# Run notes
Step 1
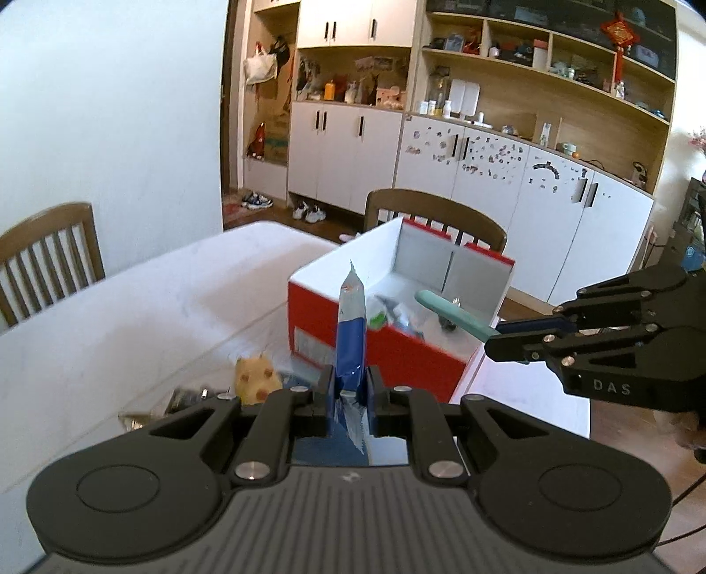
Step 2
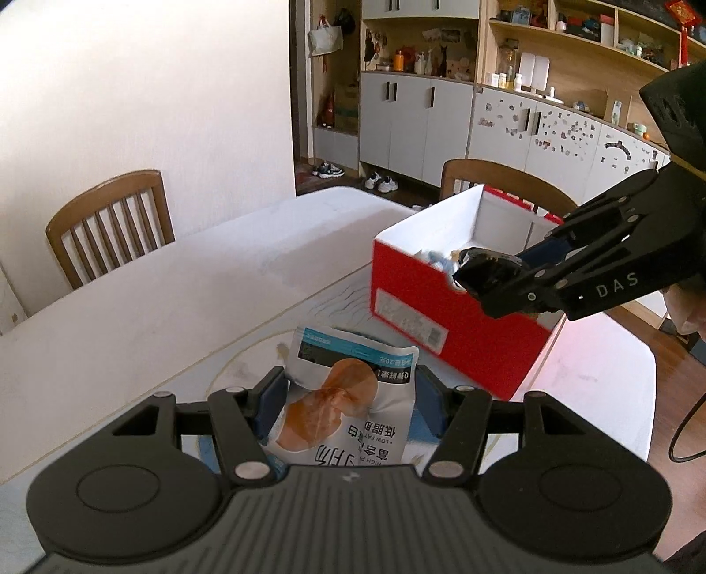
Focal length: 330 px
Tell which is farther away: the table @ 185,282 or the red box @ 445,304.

table

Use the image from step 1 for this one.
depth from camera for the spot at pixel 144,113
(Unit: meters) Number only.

0.89

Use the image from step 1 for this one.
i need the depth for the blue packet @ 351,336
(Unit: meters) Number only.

0.14

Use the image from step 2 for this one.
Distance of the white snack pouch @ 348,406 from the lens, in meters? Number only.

0.13

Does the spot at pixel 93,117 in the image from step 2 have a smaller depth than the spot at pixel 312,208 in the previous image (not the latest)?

yes

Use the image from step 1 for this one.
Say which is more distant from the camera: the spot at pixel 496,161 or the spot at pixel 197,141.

spot at pixel 496,161

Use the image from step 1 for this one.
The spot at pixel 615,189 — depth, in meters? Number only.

1.36

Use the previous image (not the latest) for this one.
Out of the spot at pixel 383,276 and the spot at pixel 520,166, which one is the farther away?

spot at pixel 520,166

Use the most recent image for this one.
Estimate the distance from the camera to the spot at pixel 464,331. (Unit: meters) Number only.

0.34

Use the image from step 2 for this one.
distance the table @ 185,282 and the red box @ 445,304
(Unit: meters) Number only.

0.39

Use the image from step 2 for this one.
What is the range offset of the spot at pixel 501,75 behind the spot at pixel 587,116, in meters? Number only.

0.35

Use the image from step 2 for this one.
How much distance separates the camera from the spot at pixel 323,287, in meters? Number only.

0.48

